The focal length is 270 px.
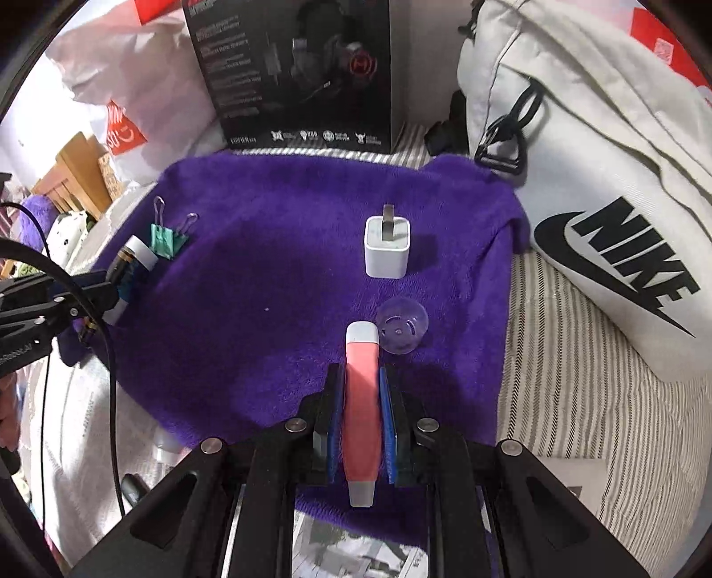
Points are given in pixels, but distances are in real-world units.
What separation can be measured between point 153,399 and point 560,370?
0.270 m

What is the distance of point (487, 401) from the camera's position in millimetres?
104

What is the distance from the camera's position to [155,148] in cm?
22.1

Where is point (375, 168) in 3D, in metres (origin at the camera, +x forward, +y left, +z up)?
(0.181, -0.010, 0.096)

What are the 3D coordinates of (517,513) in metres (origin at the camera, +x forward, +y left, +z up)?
(0.041, -0.036, -0.048)

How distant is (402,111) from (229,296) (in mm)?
258

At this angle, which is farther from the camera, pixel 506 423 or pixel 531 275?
pixel 531 275

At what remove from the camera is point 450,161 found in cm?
17.5

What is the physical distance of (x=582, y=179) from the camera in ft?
0.339

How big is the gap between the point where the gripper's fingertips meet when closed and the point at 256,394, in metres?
0.065

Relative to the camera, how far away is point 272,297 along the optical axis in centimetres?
17.1

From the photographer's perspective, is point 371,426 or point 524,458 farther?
point 371,426

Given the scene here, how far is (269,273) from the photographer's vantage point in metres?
0.180

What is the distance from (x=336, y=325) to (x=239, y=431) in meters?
0.085

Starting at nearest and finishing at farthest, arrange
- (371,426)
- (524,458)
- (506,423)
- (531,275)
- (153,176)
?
(524,458) < (371,426) < (506,423) < (531,275) < (153,176)

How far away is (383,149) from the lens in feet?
0.806

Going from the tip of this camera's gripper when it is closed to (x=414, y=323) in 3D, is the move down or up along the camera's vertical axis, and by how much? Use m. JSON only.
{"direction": "up", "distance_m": 0.025}

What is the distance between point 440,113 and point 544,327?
0.272 m

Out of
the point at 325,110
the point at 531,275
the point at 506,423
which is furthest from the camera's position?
the point at 325,110

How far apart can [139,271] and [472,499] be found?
10.16 inches

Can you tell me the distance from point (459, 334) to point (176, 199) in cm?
29.4

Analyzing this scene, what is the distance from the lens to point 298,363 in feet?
0.490

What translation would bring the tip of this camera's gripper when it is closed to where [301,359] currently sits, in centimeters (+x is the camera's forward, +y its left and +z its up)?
(2.1, 3.5, 0.4)

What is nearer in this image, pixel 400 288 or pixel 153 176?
pixel 400 288

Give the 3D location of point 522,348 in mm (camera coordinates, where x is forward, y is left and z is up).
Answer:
(149, -100, -29)

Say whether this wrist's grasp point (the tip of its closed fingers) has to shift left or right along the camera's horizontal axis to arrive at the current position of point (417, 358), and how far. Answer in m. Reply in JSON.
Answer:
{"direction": "right", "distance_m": 0.029}

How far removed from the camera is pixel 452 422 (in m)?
0.117
